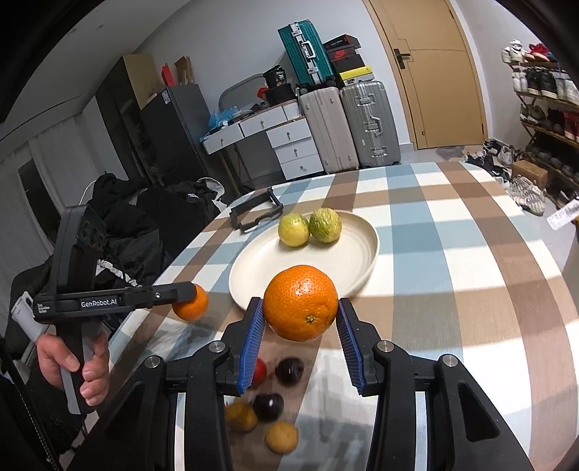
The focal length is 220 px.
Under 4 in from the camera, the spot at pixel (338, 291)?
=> no
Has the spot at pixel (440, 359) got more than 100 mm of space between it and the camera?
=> no
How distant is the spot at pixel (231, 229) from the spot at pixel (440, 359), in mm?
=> My estimate is 483 mm.
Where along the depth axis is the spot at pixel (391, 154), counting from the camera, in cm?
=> Close to 151.7 cm.
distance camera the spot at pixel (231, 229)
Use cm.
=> Roughly 49.0 cm from the viewpoint.
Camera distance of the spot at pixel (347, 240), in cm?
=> That's 30.2 cm.
